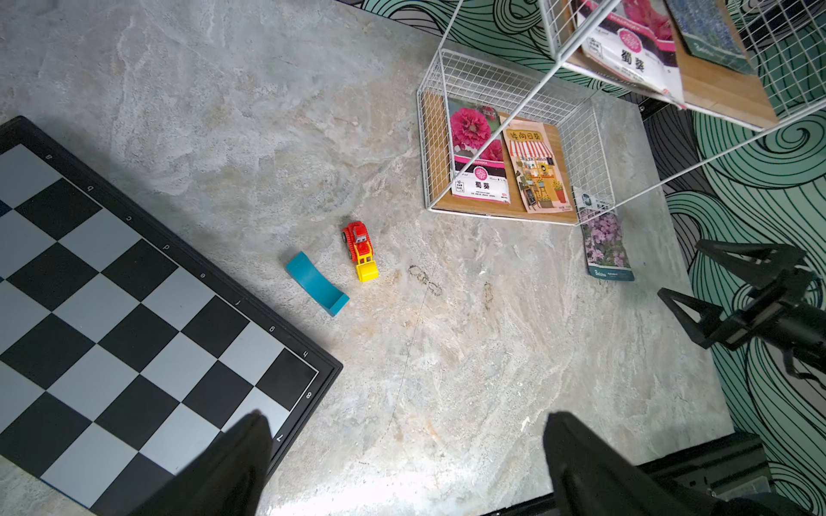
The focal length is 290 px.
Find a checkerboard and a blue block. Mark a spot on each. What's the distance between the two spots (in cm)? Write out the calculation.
Checkerboard: at (112, 291), depth ≈ 25.2 cm
Blue block: at (317, 284), depth ≈ 34.1 cm
Gap across the image ≈ 15.0 cm
Depth gap = 34.1 - 25.2 = 8.9 cm
Straight-line distance = sqrt(gap across the image^2 + depth gap^2) = sqrt(15.0^2 + 8.9^2) = 17.4 cm
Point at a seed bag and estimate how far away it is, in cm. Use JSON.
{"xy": [605, 244], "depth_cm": 55.6}
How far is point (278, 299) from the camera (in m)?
0.33
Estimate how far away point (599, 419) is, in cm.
45.6
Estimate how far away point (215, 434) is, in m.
0.26
